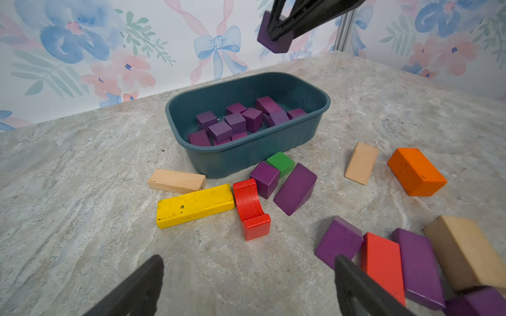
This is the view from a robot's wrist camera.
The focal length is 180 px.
Prompt: Estimate the left/right move needed to align the gripper with the green cube.
Response: 4.4cm right

Prompt: The yellow bar is how far from the camera?
Response: 21.1cm

Prompt: Looking at the image, is the yellow bar situated on the gripper's left or right?
Response: Left

Prompt: Would the gripper still be short of the green cube after advancing 20cm in the direction it points?
Response: No

